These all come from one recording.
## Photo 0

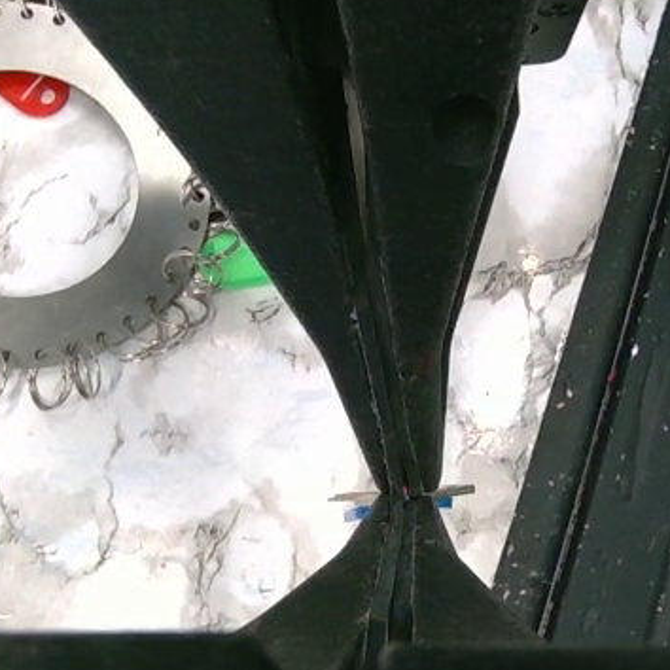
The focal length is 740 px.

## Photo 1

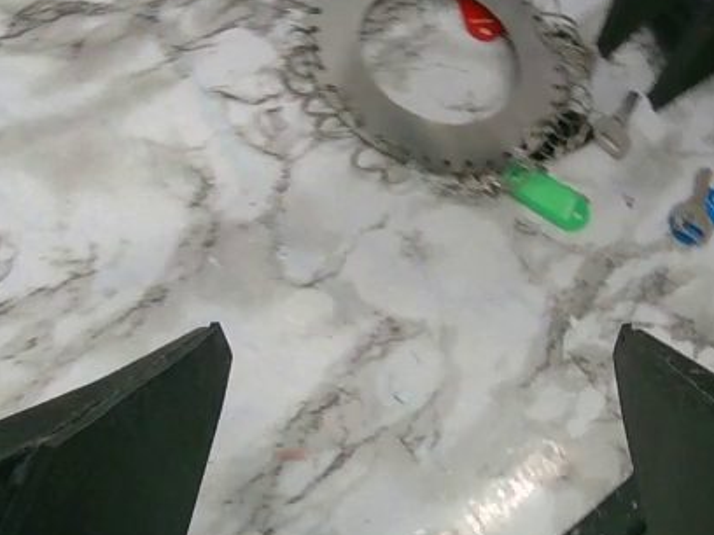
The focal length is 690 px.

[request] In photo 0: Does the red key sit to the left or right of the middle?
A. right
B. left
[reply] B
